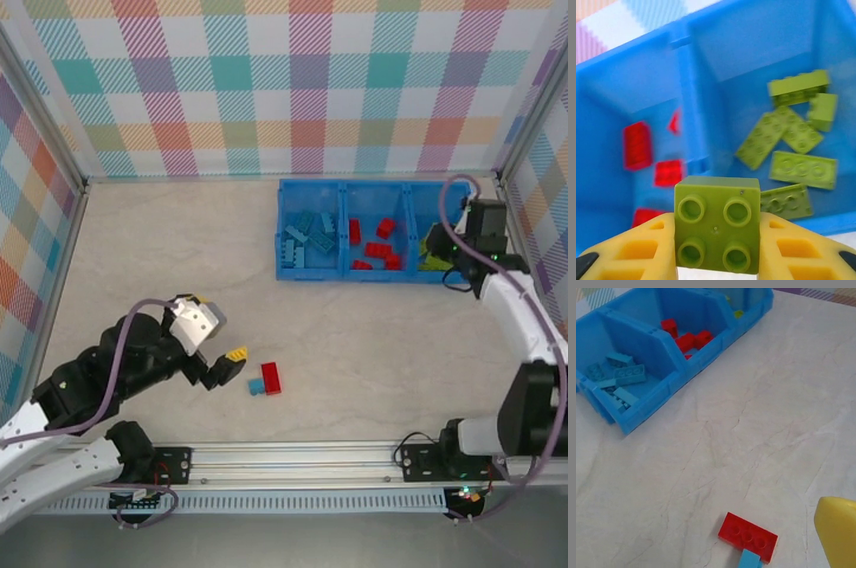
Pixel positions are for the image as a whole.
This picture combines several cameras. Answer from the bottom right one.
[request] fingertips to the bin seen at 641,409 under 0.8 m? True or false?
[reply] true
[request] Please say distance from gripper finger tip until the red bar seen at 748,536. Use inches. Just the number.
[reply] 9.5
